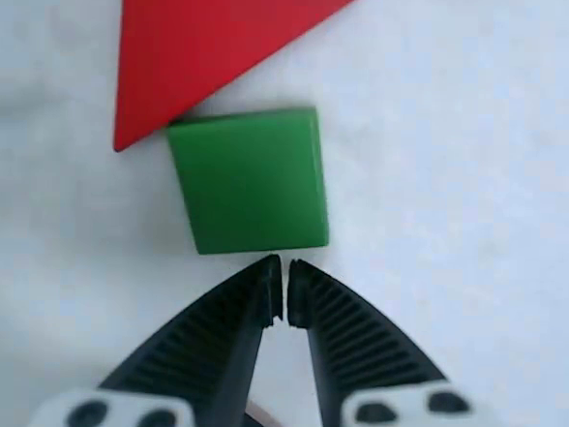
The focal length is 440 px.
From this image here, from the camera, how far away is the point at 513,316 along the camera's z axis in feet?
0.415

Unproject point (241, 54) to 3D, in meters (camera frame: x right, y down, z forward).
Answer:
(-0.009, -0.034, 0.095)

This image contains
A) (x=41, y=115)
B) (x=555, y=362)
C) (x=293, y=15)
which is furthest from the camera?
(x=555, y=362)

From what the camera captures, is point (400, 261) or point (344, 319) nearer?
point (344, 319)

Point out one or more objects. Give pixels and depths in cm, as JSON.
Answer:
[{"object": "red triangle", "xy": [216, 43], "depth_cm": 9.4}, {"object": "green square", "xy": [249, 180], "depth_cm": 10.5}]

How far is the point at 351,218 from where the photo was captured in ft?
0.384

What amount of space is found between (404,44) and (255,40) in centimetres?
3.3

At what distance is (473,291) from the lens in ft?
0.407

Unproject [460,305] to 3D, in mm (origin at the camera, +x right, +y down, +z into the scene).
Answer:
(52, 27, 127)

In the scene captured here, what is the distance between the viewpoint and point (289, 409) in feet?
0.501

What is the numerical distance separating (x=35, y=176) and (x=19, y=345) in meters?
0.065

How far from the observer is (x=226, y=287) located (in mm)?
112

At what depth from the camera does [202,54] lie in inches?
3.76

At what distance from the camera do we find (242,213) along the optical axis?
10.9 cm

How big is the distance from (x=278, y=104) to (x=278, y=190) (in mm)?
21

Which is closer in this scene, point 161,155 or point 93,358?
point 161,155

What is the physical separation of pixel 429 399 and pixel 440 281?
0.055 meters

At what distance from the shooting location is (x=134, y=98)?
0.102m
